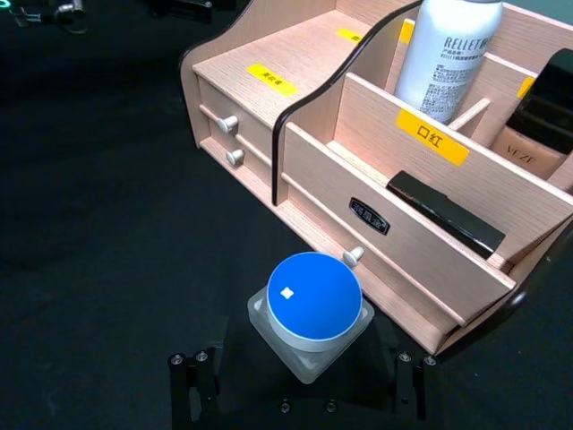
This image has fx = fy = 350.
closest between the surface at (489, 372) and the blue lid at (313, 300): blue lid at (313, 300)
the surface at (158, 335) depth from viewpoint (mm): 236
nearer to lens (the surface at (94, 350) / the surface at (178, 140)): surface at (94, 350)
the surface at (282, 85) depth estimate (mm): 273
the surface at (352, 142) distance from lens (mm): 276
distance from camera to the surface at (263, 255) (mm): 275
